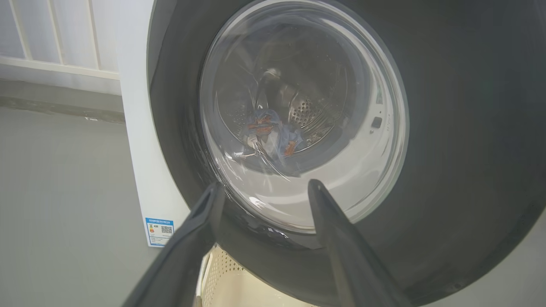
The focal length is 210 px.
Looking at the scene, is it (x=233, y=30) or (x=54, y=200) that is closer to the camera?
(x=233, y=30)

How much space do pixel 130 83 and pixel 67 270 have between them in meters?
0.497

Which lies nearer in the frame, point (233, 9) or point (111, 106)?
point (233, 9)

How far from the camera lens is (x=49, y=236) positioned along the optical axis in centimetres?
54.0

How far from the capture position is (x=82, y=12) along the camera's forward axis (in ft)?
2.624

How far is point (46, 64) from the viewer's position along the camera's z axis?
35.09 inches

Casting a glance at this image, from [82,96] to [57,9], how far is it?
0.403 metres

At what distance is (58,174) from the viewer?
0.731 m

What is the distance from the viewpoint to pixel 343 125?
0.434 meters

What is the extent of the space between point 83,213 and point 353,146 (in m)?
0.792

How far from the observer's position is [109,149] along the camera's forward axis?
2.970ft

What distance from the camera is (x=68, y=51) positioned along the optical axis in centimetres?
87.8

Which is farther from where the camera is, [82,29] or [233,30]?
[82,29]

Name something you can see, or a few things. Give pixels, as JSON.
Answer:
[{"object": "round glass", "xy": [306, 85]}]

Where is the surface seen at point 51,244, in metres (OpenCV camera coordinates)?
(-0.583, 0.241, 0.522)

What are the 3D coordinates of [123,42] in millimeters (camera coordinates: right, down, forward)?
(-223, -165, 301)

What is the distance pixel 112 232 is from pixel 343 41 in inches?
29.48

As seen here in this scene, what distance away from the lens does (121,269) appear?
0.512 metres
